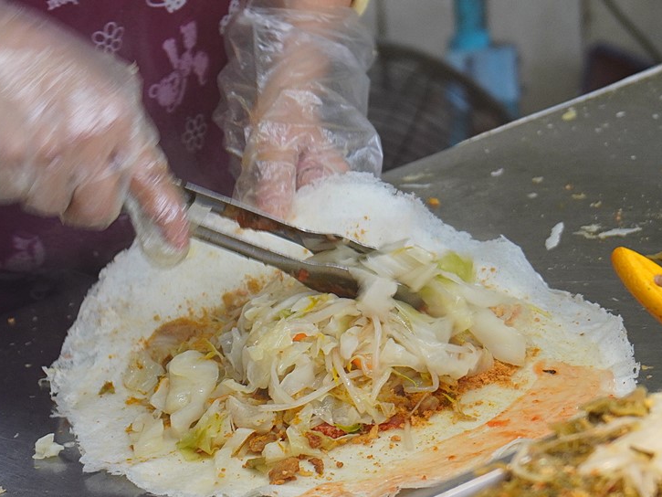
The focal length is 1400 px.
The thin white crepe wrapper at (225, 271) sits 33in from the camera.
